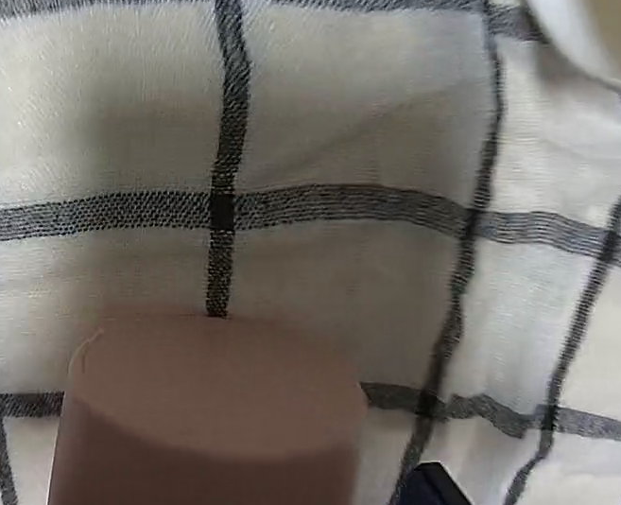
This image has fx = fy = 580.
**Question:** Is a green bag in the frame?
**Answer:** no

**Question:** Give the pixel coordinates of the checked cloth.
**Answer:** (86, 136)

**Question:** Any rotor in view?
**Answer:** no

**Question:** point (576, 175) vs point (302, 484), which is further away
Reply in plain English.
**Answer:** That's point (576, 175).

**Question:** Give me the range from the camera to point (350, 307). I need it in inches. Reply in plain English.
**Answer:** Roughly 5.0 inches.

